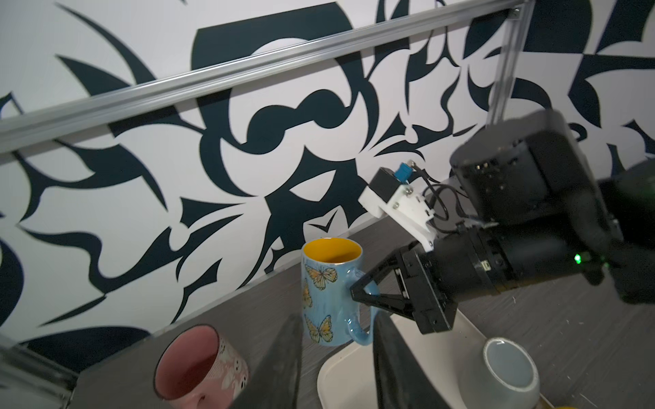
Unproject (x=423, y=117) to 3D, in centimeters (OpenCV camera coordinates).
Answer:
(23.1, -19.3, 60.7)

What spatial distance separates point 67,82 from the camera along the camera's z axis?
29.7 cm

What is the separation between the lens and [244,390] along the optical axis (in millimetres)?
62

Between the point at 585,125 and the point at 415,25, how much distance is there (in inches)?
18.75

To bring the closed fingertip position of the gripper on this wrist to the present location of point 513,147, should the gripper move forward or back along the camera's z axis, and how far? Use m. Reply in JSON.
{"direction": "forward", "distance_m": 0.067}

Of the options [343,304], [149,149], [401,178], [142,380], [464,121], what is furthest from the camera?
[464,121]

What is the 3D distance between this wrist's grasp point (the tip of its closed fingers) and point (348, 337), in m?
0.237

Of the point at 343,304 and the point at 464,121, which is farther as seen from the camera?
the point at 464,121

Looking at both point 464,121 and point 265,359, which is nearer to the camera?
point 265,359

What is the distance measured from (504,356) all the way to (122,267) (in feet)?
2.044

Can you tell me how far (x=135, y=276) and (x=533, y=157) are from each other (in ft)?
2.046

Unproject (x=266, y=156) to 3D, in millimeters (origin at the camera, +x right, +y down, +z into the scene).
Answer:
(-141, -74, 464)

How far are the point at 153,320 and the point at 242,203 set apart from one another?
0.314 meters

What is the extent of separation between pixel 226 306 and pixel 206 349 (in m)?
0.150

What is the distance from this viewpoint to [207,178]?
0.430 m

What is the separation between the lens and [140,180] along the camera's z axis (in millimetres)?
383

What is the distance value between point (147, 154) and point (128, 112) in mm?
74

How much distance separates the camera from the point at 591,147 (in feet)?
1.800

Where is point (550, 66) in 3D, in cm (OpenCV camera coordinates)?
(52.8, -29.7, 56.4)

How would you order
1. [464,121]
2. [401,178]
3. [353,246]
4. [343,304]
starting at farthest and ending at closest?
[464,121]
[353,246]
[343,304]
[401,178]

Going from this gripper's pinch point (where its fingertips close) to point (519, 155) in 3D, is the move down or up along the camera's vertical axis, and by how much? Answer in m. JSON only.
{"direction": "up", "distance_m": 0.077}

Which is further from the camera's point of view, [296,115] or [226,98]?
[296,115]

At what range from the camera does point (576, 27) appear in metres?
0.499

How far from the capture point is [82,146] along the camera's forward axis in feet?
1.088

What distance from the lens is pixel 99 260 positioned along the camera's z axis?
0.405 m

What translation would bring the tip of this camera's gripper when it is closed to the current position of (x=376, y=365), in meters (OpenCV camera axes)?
(0.015, 0.004, -0.016)

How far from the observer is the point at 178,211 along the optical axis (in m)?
0.431
